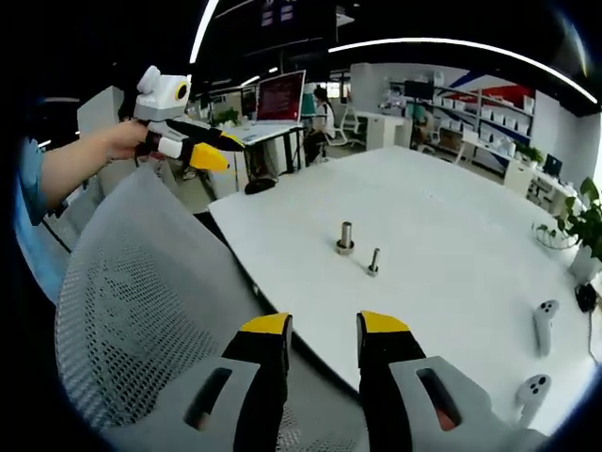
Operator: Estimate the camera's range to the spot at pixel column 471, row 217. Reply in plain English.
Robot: The distance from the camera to the spot at pixel column 471, row 217 comes out to 0.489 meters.
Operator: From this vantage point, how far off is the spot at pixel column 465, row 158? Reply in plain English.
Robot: The spot at pixel column 465, row 158 sits 3.923 meters from the camera.
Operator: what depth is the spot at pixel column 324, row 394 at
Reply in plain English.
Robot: Measured from the camera, the spot at pixel column 324, row 394 is 0.184 meters away.
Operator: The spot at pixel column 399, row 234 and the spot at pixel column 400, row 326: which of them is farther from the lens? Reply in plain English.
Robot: When the spot at pixel column 399, row 234 and the spot at pixel column 400, row 326 are compared by camera distance, the farther is the spot at pixel column 399, row 234.
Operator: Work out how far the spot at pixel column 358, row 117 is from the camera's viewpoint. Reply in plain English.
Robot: In camera coordinates, the spot at pixel column 358, row 117 has a depth of 3.755 meters.
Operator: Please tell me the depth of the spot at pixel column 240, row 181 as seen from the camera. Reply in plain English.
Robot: From the viewpoint of this photo, the spot at pixel column 240, row 181 is 2.190 meters away.
